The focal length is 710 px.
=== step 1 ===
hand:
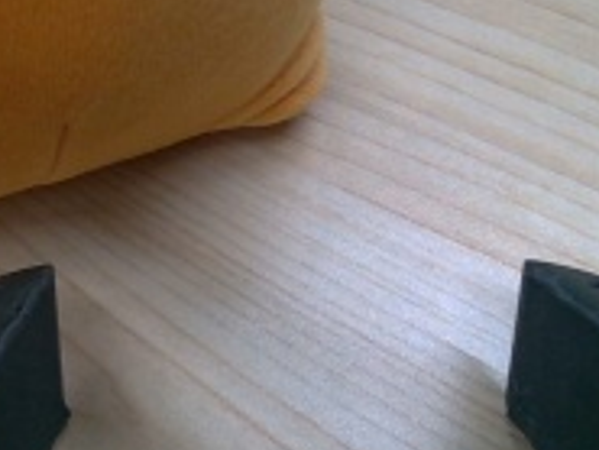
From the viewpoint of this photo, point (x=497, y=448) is 10.8 centimetres away.
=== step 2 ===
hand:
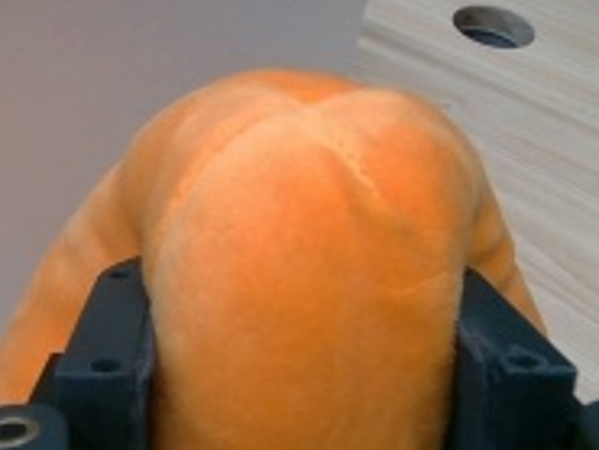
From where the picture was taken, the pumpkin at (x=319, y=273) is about 7.6 centimetres away.
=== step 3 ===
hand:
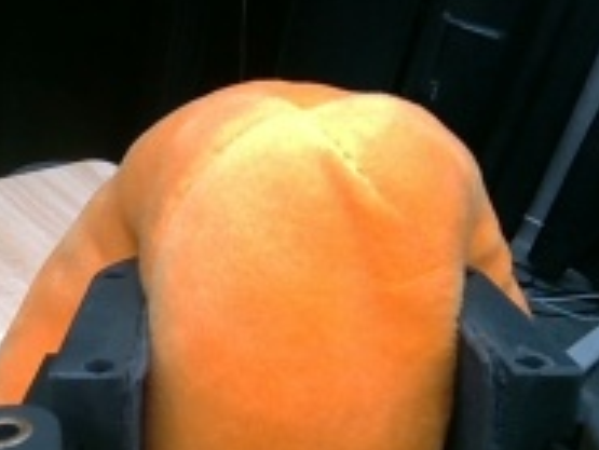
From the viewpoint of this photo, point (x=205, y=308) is 7.5 centimetres away.
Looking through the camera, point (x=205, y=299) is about 7.5 centimetres away.
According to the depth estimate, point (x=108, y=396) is 6.7 centimetres from the camera.
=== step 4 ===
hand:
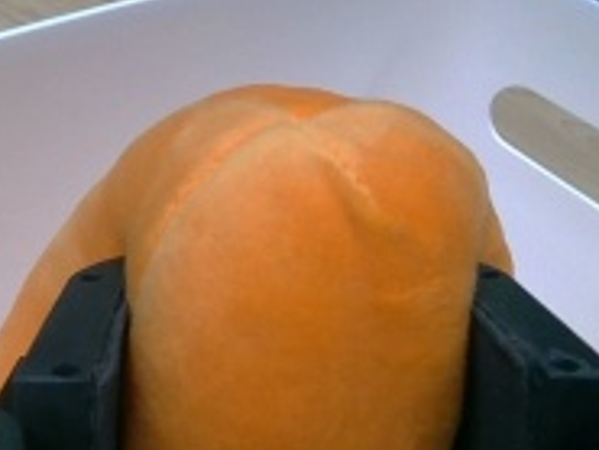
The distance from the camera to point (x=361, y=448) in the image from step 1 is 10.6 centimetres.
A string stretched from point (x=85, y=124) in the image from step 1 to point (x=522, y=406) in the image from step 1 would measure 7.4 centimetres.
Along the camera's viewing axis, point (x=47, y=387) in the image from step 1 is 8.3 centimetres out.
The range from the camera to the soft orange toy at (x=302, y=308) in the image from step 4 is 7.6 centimetres.
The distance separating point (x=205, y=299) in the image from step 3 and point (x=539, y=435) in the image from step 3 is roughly 3.7 centimetres.
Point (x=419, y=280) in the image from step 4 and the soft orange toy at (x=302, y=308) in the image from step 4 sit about 1.4 centimetres from each other.
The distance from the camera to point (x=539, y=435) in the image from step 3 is 7.2 centimetres.
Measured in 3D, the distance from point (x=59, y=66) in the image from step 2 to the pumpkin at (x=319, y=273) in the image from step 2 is 11.8 centimetres.
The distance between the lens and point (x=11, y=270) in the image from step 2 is 20.0 centimetres.
